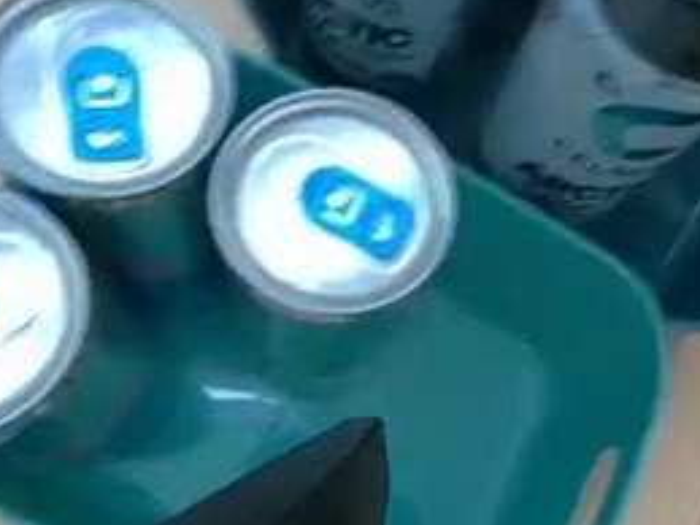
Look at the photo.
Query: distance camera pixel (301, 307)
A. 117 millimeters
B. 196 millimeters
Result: B
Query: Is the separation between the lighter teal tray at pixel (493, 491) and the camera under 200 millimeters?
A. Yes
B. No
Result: B
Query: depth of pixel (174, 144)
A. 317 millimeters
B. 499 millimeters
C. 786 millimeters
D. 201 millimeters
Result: D
